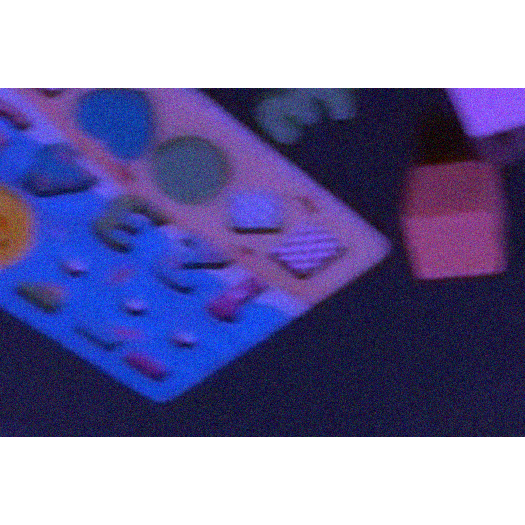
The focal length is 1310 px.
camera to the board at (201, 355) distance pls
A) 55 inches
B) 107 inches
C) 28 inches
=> C) 28 inches
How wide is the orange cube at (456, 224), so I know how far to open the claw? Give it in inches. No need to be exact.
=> 2 inches
